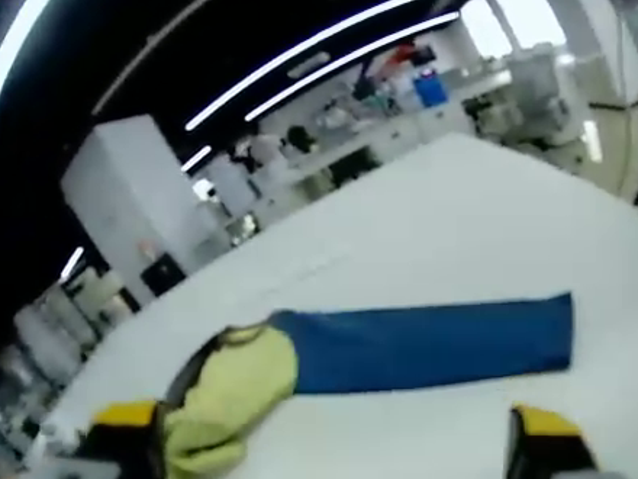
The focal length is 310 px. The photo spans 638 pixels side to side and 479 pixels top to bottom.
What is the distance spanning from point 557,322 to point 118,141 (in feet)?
12.034

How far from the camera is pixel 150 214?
2.758 metres

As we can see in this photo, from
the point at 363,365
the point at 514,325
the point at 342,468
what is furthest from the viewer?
the point at 363,365

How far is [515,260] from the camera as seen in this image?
31.2 centimetres

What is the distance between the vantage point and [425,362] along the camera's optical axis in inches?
10.53

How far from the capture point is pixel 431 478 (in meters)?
0.161

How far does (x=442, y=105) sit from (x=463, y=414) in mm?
2507

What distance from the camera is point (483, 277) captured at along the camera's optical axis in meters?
0.323

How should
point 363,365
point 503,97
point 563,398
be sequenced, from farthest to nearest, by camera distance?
point 503,97 → point 363,365 → point 563,398

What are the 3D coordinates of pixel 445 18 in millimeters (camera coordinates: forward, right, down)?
(5128, 2775, -5150)

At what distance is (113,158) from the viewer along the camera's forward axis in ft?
8.386

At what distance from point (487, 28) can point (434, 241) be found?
6.758 m

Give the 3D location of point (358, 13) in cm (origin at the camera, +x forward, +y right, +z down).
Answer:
(417.4, 62.8, -394.8)

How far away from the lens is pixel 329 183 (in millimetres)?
3595

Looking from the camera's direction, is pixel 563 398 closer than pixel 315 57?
Yes

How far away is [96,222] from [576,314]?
3833mm

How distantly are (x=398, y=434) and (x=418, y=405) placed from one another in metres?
0.033

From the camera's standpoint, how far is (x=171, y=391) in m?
0.446

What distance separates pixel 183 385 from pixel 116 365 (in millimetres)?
779

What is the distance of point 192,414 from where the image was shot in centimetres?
30.0

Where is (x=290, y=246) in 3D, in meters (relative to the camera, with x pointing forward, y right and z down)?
(0.893, -0.083, 0.019)

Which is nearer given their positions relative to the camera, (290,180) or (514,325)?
(514,325)

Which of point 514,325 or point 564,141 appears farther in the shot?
point 564,141
